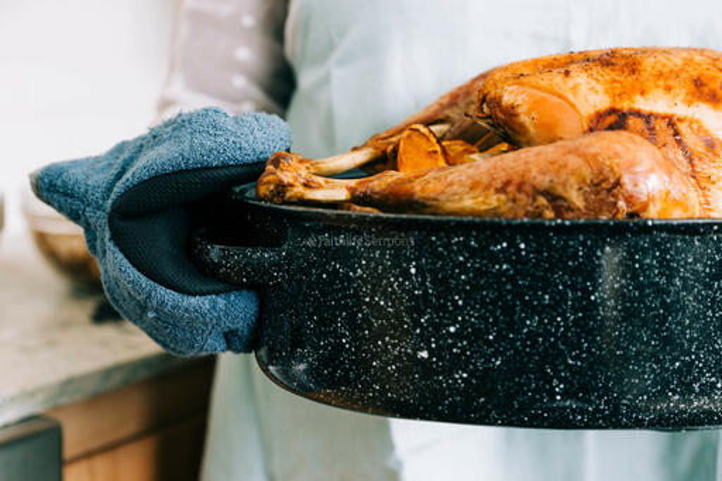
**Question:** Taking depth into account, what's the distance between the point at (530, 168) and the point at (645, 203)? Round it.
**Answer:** 0.07 m

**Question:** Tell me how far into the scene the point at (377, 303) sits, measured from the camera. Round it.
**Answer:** 0.58 m

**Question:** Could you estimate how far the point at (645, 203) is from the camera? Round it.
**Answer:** 0.56 m

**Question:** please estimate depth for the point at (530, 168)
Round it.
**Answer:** 0.57 m

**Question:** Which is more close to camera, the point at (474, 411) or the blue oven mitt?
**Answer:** the point at (474, 411)

